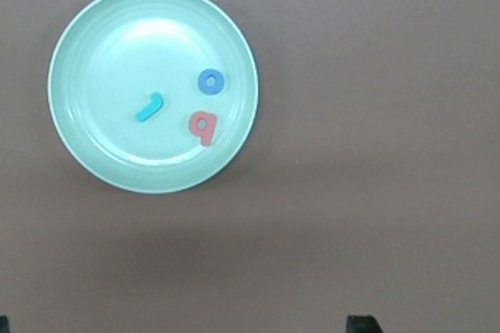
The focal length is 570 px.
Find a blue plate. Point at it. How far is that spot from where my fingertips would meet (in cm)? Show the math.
Where the fingertips would meet: pixel (179, 328), depth ≈ 16.4 cm
Blue plate: pixel (154, 93), depth ≈ 55.2 cm
Ahead = object depth − fingertip depth = 55.2 − 16.4 = 38.8 cm
Right of the fingertips ≈ -4.9 cm
Down from the fingertips ≈ -8.2 cm
Total distance = √(ahead² + right² + down²) = √(38.8² + (-4.9)² + (-8.2)²) = 40.0 cm
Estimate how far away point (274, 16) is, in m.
0.553
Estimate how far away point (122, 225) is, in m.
0.577
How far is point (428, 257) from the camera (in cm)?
58.7
